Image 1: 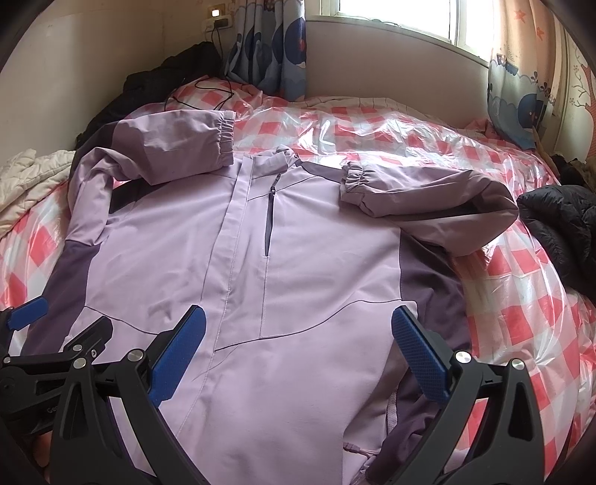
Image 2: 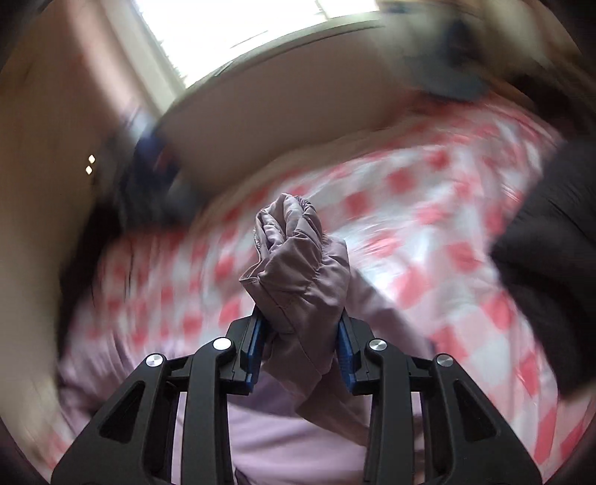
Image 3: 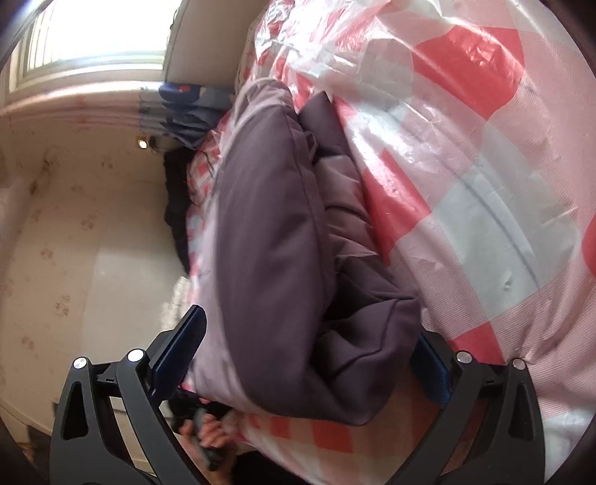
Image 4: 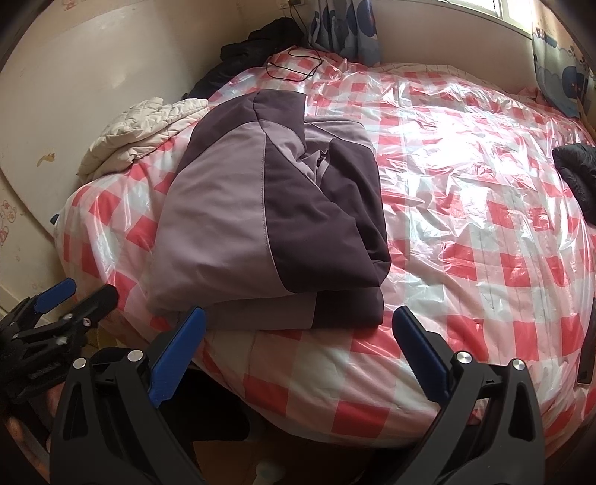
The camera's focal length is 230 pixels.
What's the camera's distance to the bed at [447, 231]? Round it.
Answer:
0.29 m
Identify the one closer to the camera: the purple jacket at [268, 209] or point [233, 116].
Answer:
the purple jacket at [268, 209]
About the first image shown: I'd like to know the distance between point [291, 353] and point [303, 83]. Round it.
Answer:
0.98 m
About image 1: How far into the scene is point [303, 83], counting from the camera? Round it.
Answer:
0.79 m
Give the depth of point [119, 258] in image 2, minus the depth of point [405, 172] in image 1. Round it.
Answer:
0.36 m
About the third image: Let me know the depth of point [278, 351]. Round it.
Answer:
0.09 m
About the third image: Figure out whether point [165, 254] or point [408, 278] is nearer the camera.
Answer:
point [408, 278]
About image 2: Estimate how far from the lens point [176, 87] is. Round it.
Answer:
0.72 m
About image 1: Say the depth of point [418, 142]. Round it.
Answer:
0.45 m
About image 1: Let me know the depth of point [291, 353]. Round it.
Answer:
0.15 m
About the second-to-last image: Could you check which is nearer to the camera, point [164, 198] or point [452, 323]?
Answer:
point [452, 323]
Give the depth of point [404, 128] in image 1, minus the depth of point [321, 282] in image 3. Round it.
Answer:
0.42 m
